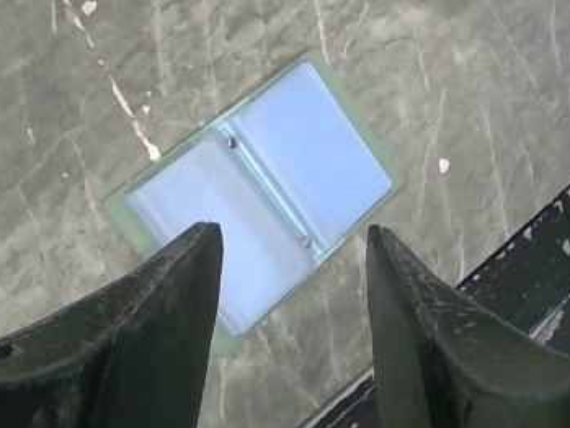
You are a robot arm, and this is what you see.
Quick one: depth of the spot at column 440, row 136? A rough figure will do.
43 cm.

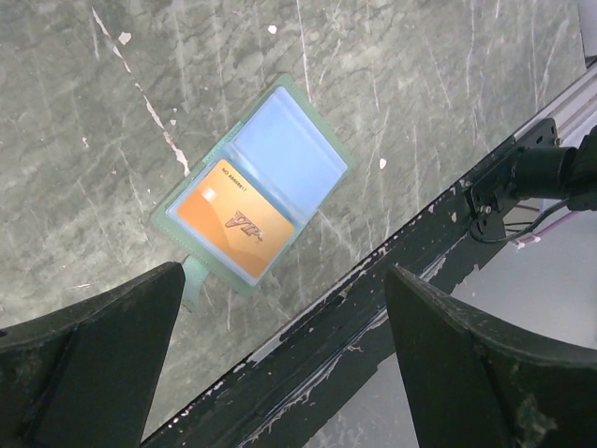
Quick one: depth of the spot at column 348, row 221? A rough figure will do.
35 cm.

